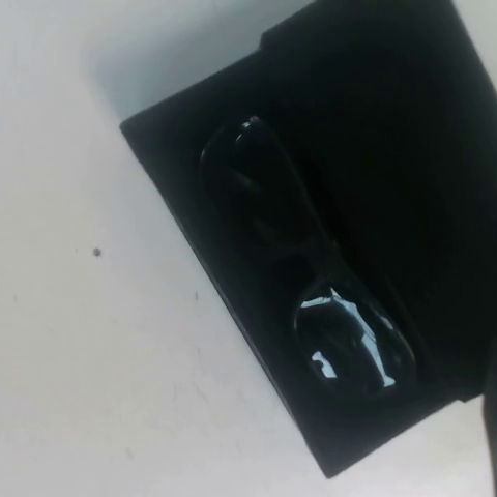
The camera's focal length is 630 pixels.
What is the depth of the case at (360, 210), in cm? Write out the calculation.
Actual size ≈ 16.8 cm
Edges: (269, 31), (456, 399)
Size in the image = √((456 - 269)² + (399 - 31)²) = 413 px
Distance = focal length · actual size / size in the image = 630 · 16.8 / 413 = 25.6 cm
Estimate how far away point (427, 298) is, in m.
0.258
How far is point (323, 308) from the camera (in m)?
0.257
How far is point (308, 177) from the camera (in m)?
0.254
